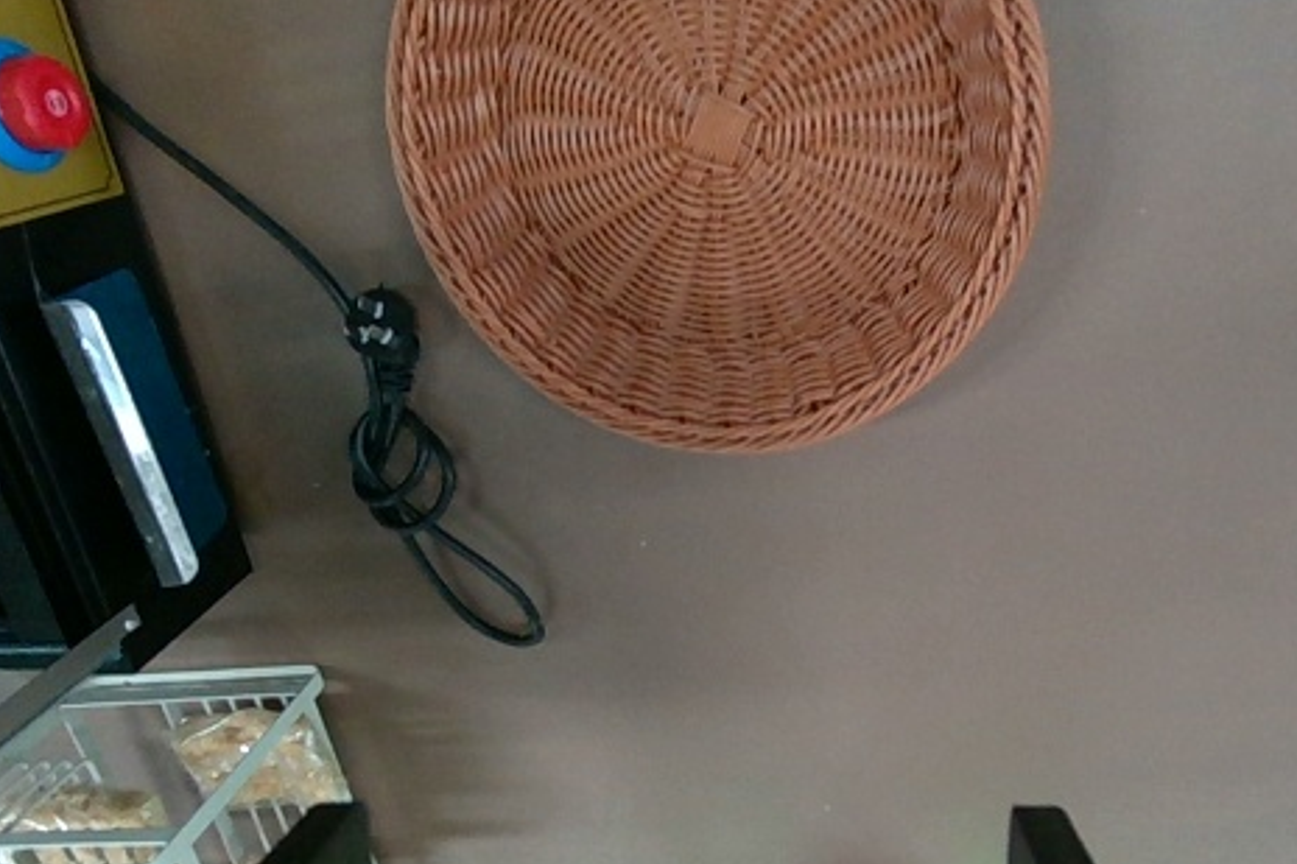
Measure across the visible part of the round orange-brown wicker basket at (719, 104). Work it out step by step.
Actual size ≈ 28.9 cm
Edge pixels: (389, 120), (1046, 120)
Size in pixels = 1046 − 389 = 657 px
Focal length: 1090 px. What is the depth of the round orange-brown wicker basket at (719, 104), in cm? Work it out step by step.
Distance = focal length × actual size / size in pixels = 1090 × 28.9 / 657 = 47.9 cm
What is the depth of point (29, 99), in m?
0.476
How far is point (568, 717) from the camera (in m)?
0.690
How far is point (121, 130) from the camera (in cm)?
56.0
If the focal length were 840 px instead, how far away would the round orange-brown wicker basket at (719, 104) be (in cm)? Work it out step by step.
Distance = focal length × actual size / size in pixels = 840 × 28.9 / 657 = 36.9 cm
